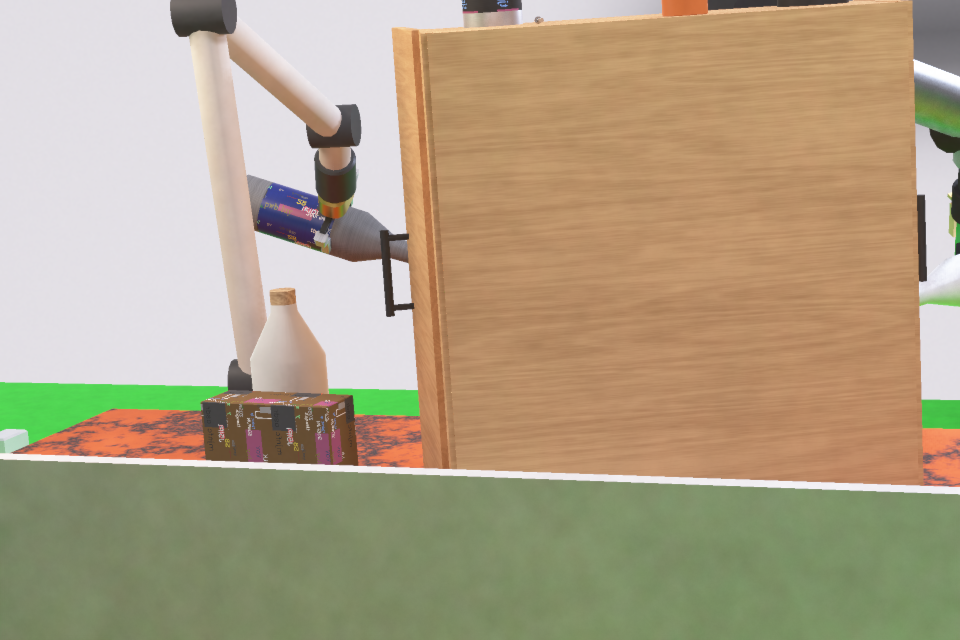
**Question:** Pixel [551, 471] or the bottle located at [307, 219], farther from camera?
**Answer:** the bottle located at [307, 219]

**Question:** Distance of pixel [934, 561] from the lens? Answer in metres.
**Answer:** about 1.45 meters

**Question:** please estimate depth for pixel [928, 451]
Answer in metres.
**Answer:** about 2.44 meters

